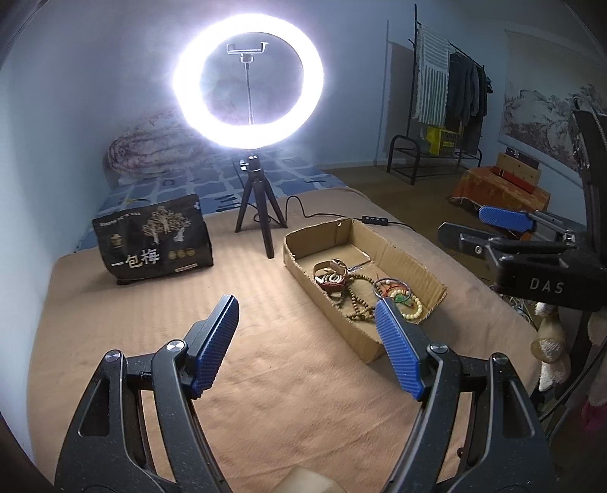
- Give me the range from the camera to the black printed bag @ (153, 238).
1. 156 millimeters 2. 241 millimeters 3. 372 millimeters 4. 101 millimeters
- 3. 372 millimeters
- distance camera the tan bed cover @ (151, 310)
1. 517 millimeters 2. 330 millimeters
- 2. 330 millimeters
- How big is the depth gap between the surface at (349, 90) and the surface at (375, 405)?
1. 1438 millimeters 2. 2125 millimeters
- 1. 1438 millimeters
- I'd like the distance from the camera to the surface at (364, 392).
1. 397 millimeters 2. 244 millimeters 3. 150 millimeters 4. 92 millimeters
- 2. 244 millimeters
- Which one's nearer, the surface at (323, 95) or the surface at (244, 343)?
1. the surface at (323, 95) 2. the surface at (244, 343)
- 2. the surface at (244, 343)
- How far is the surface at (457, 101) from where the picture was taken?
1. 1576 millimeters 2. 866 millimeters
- 1. 1576 millimeters
